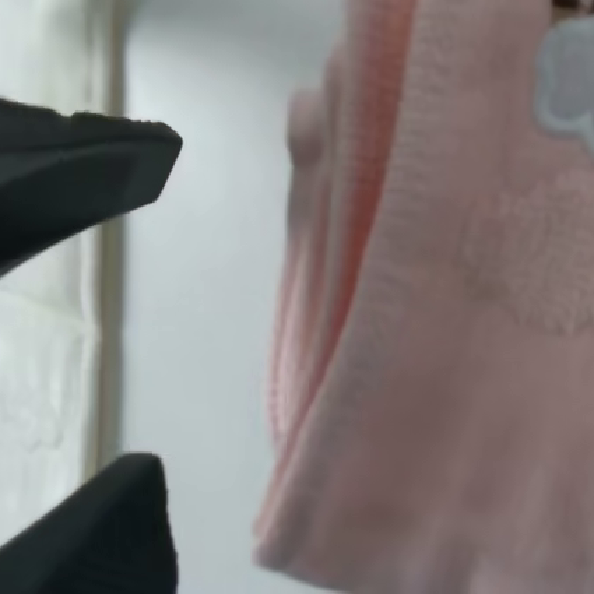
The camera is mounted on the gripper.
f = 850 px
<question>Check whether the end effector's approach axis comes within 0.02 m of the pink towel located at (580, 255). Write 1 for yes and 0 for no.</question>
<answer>0</answer>
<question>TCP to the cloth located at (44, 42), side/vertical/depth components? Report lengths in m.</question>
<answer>0.108 left, 0.036 up, 0.160 forward</answer>
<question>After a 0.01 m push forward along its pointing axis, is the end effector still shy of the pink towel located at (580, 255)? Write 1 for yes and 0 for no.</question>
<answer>1</answer>
